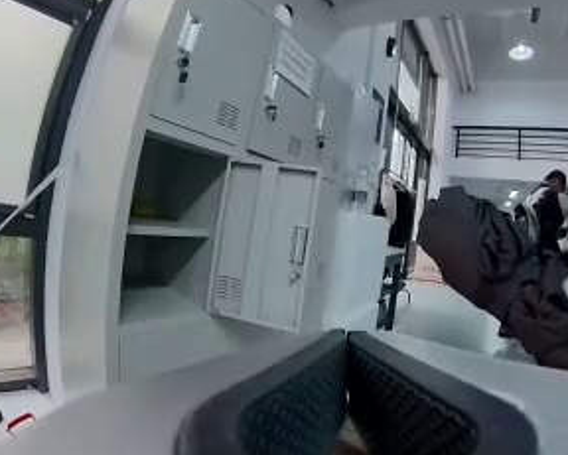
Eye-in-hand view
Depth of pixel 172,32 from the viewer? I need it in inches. I'd say 22.7 inches.
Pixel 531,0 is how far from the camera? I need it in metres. About 0.985 metres.
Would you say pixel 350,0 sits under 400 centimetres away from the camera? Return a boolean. true
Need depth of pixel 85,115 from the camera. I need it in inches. Close to 32.4 inches.
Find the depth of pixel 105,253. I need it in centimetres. Approximately 59.5 centimetres.
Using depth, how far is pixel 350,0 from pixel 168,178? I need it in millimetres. About 1706 millimetres apart.
